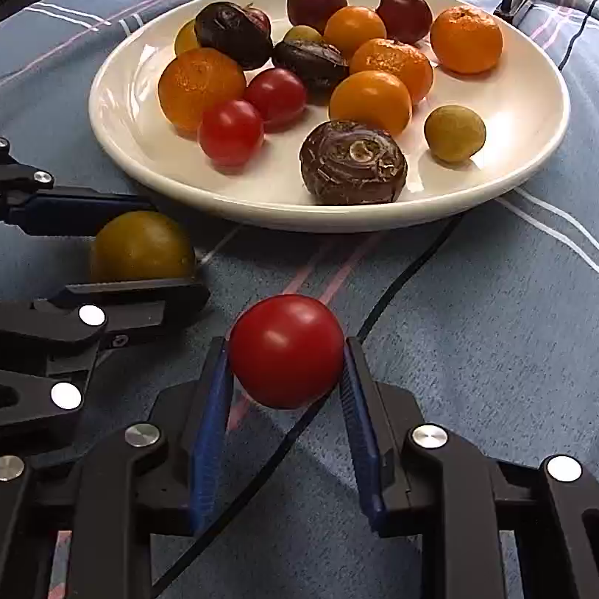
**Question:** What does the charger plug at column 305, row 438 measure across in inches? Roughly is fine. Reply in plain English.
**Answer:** I'd need a view that shows the charger plug, and this one doesn't.

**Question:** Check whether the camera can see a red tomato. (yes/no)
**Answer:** yes

